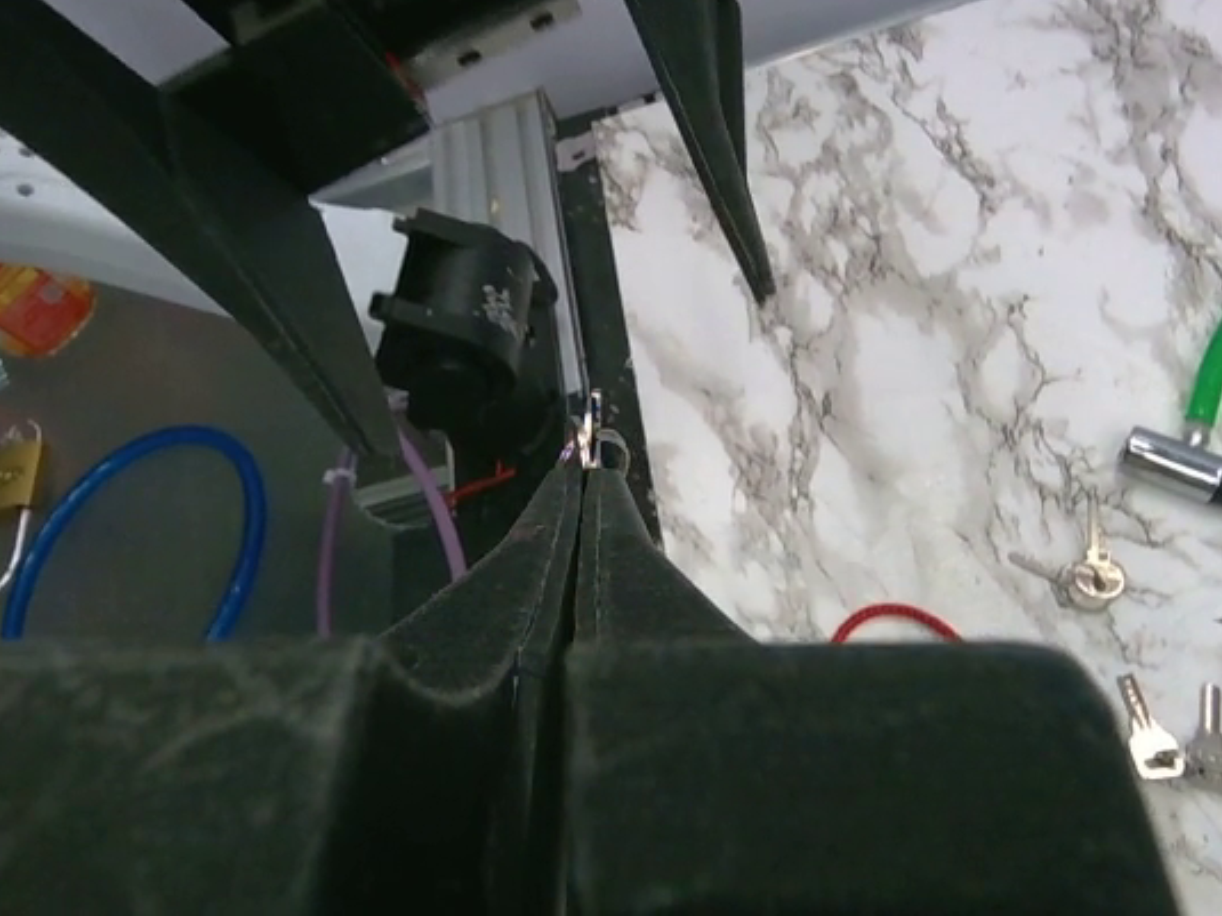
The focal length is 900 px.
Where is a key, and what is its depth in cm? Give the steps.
Pixel: (1209, 757)
Edge pixels: (1211, 684), (1211, 791)
Size in pixels = 791 - 684 = 107 px
True size ≈ 4.1 cm
Distance = focal length * true size / size in pixels = 900 * 4.1 / 107 = 34.5 cm
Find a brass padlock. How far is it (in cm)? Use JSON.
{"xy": [3, 480], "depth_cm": 61.1}
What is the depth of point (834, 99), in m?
0.602
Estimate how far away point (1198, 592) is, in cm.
38.5
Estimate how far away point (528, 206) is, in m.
0.631
